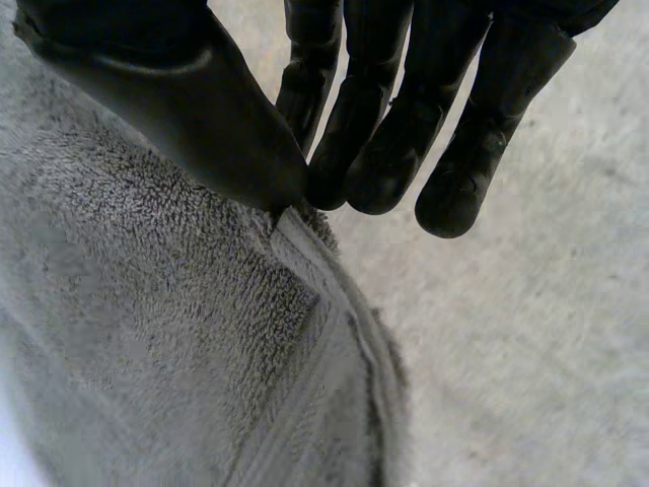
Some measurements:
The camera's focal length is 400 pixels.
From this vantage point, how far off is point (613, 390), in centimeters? 54.9
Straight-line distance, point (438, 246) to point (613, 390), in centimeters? 30.9
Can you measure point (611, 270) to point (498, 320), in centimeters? 16.7
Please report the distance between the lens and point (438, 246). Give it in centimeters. 65.4
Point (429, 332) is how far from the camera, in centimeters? 65.5
